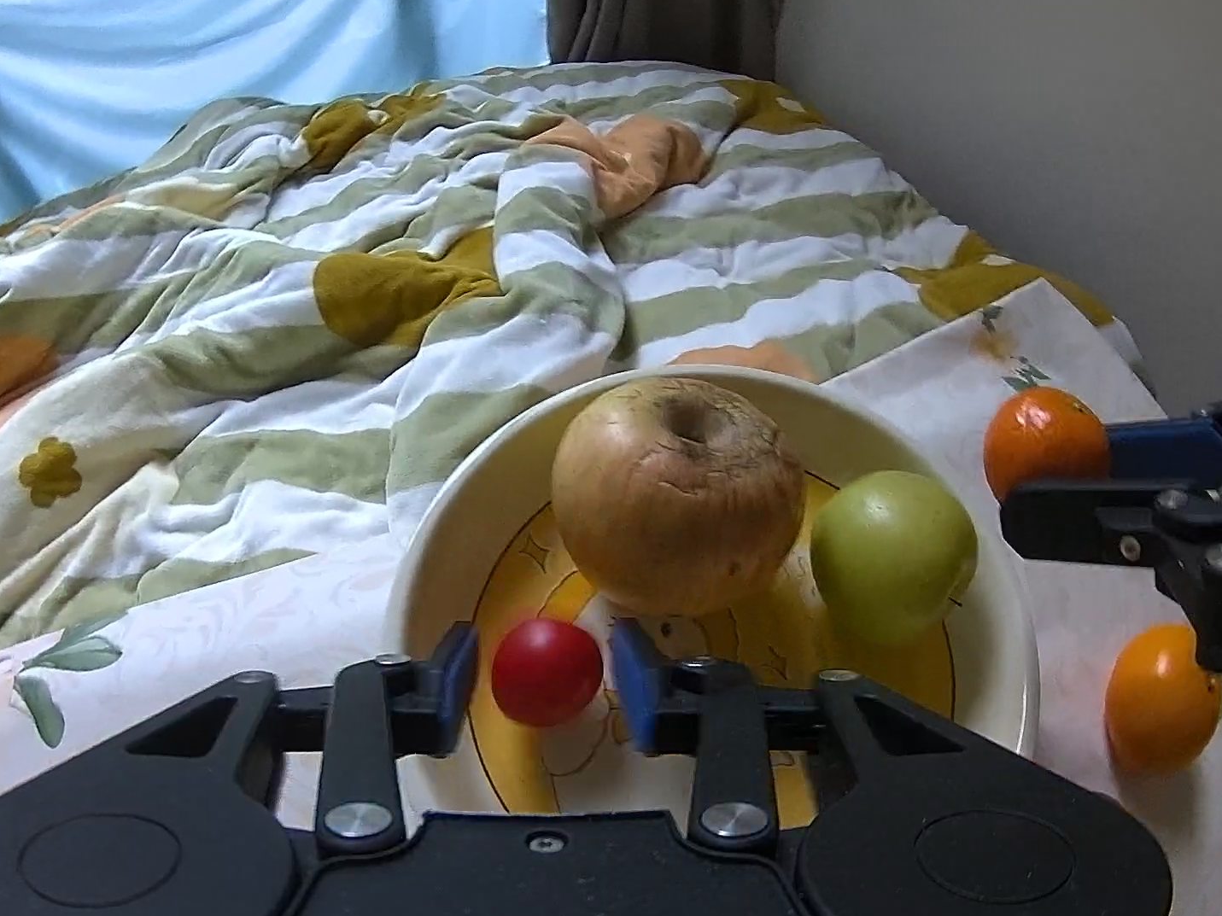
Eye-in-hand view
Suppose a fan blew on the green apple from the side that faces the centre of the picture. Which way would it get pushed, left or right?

right

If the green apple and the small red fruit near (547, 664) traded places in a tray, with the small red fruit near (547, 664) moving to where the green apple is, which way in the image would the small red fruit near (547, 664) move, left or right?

right

